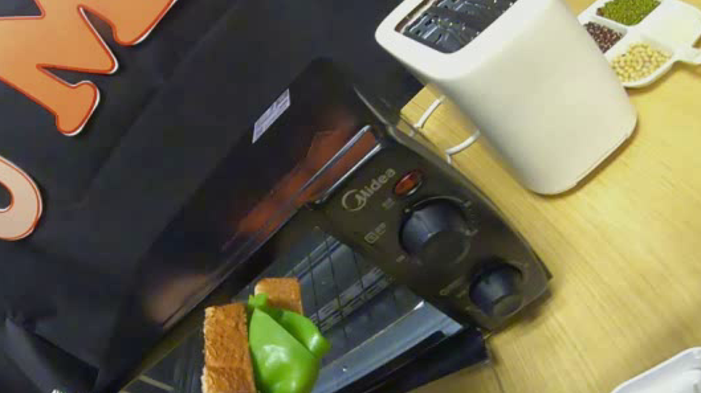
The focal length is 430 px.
From this vantage point, how far off is the spot at pixel (11, 258)?
70.9 cm
From this vantage point, how far off is the spot at pixel (7, 48)?
48.4 cm
From this vantage point, how far off is the spot at pixel (400, 41)?
35.2 cm
From this vantage point, how far off is the spot at pixel (92, 204)?
67.5 cm
